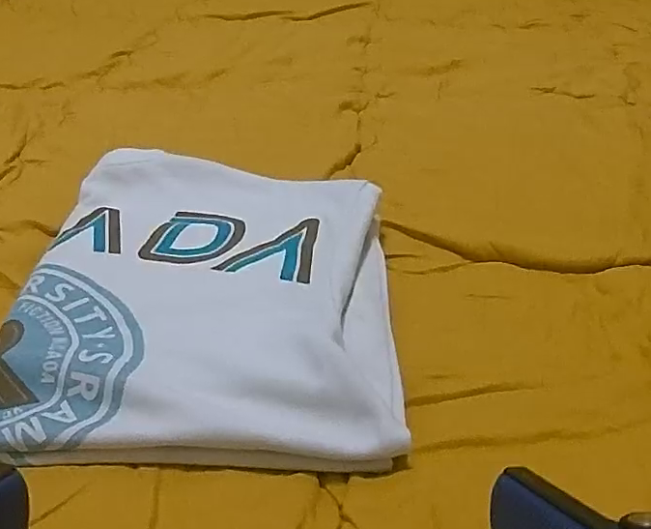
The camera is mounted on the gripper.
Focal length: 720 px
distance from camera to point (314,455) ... 13.7 in
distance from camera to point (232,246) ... 19.9 in
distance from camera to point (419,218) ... 22.2 in
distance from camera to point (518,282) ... 19.5 in
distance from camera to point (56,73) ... 34.3 in
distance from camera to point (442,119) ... 28.5 in
